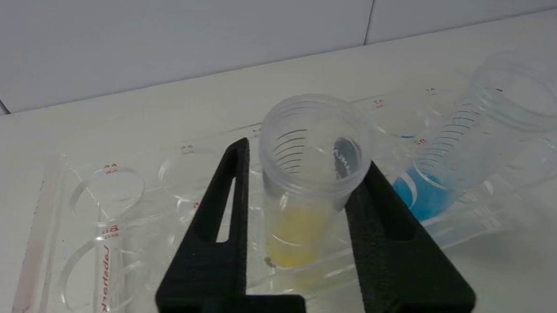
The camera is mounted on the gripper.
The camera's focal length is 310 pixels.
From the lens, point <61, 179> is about two hundred thirty-two millimetres away.
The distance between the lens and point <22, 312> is one hundred sixty-five millimetres.
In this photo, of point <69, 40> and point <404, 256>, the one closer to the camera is point <404, 256>.
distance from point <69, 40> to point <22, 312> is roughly two hundred twenty-three millimetres
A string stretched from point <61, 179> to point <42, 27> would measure one hundred thirty-five millimetres.
